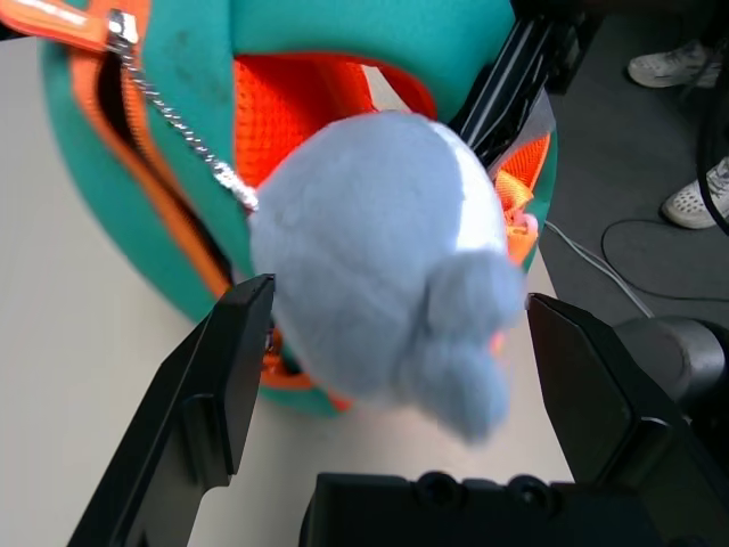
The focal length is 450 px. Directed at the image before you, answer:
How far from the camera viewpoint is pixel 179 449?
7.5 centimetres

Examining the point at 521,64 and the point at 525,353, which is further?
the point at 525,353

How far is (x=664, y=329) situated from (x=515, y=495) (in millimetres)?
464

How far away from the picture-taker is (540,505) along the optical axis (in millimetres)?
61

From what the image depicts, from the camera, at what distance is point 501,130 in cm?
15.3

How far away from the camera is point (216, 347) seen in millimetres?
89

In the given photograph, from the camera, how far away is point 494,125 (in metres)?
0.151

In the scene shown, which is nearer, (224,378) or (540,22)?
(224,378)

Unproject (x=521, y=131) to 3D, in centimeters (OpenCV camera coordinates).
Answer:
(5.5, -5.1, 15.8)

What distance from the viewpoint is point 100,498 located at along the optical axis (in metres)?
0.060

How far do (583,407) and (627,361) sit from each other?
0.014 meters

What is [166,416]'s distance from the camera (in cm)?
7.3

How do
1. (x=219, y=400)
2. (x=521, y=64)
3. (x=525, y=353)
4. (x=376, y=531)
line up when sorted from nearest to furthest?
1. (x=376, y=531)
2. (x=219, y=400)
3. (x=521, y=64)
4. (x=525, y=353)

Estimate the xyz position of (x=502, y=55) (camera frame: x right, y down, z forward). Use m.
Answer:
(0.047, -0.074, 0.150)

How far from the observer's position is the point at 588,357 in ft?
0.307

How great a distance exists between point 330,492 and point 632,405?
55mm

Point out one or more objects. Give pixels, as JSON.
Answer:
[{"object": "zipper", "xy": [147, 172]}]

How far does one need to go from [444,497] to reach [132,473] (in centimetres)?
4.4
